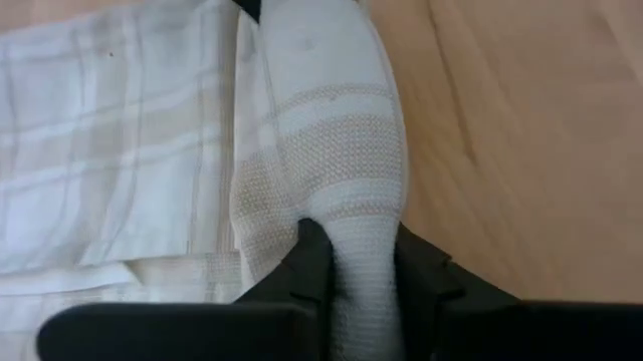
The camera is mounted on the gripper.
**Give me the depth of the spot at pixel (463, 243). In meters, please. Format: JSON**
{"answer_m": 0.126}

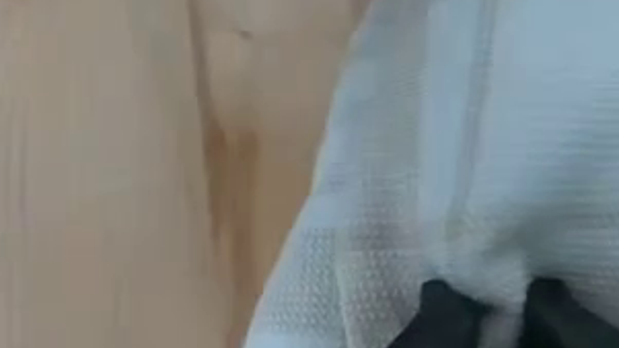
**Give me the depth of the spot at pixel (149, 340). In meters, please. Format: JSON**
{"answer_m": 0.159}

